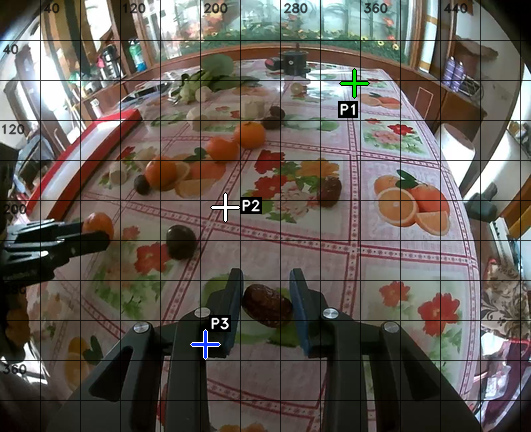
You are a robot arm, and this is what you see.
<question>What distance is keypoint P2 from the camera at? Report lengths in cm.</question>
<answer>18.5</answer>
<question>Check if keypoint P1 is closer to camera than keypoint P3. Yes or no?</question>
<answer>No</answer>
